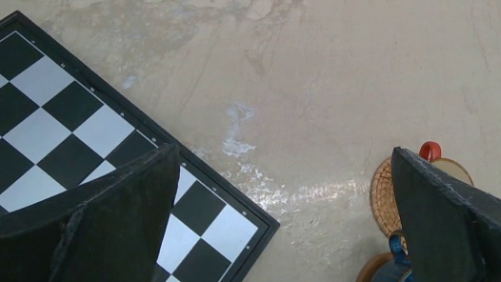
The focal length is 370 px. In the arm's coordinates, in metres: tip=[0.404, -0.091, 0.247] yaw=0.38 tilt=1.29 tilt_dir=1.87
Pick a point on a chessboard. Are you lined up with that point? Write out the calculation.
Chessboard: at (67, 130)
Spot straight below the gripper: (229, 216)
Offset right in the picture ≈ -0.144 m
Offset up in the picture ≈ 0.065 m
Picture right, in the arm's axes = (cos(yaw), sin(yaw)) = (cos(0.38), sin(0.38)) = (0.929, 0.371)
Picture up, in the arm's axes = (-sin(yaw), cos(yaw)) = (-0.371, 0.929)
Move = offset right × picture right + offset up × picture up = -0.144 × (0.929, 0.371) + 0.065 × (-0.371, 0.929) = (-0.158, 0.007) m
Target = tip + move = (0.404, -0.091) + (-0.158, 0.007) = (0.246, -0.084) m
Length of the move = √((-0.158)² + 0.007²) = 0.158 m
Lined up (within 0.02 m)? 0.158 ≥ 0.02, so no
